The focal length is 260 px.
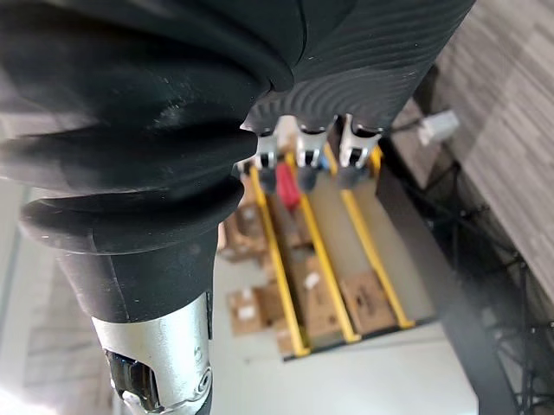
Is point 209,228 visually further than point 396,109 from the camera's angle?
No

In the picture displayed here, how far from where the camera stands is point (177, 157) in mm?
52

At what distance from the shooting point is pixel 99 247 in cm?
5.5

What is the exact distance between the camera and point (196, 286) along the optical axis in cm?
7.6

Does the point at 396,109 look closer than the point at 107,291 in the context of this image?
No

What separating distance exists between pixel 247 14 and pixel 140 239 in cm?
4.8

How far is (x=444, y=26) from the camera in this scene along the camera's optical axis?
0.228 feet

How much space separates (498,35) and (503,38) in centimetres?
2.7

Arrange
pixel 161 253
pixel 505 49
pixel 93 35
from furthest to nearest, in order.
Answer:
pixel 505 49, pixel 161 253, pixel 93 35

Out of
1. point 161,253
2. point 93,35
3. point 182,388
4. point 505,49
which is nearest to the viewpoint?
point 93,35

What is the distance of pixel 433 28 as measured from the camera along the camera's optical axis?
0.226 ft

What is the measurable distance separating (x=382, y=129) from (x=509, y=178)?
1.426 metres

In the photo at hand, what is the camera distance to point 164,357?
0.083 metres

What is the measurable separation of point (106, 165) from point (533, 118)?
53.07 inches

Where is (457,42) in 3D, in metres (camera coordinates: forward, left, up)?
(1.134, -0.825, 0.782)

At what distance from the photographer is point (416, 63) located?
0.082 m

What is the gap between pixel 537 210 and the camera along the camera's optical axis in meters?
1.053

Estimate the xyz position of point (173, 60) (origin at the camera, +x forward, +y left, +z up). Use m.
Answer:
(0.044, 0.016, 0.027)

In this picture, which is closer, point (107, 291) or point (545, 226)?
point (107, 291)

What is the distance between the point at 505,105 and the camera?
1.012 m

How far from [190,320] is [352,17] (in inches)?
3.61

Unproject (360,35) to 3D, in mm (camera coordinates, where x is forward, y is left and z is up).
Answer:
(66, -23, 47)
